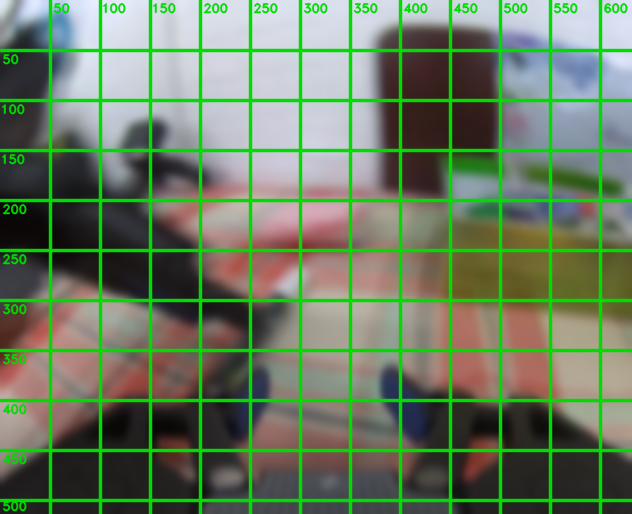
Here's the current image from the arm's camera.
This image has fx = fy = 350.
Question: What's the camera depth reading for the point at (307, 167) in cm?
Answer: Estimated at 54.5 centimeters.

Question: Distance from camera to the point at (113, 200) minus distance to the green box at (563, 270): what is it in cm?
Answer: Approximately -9.9 centimeters.

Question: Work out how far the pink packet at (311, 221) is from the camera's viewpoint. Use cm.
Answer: 32.6 centimeters from the camera.

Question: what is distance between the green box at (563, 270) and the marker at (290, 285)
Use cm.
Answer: Approximately 20.4 centimeters.

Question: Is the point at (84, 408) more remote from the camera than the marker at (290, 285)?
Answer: no

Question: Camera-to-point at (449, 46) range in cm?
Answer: It's 37.5 centimeters away.

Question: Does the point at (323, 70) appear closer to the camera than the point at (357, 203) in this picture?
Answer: no

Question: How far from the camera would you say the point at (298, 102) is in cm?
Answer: About 50.1 centimeters.

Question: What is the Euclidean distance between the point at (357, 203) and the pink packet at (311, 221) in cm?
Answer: Looks like 5.2 centimeters.

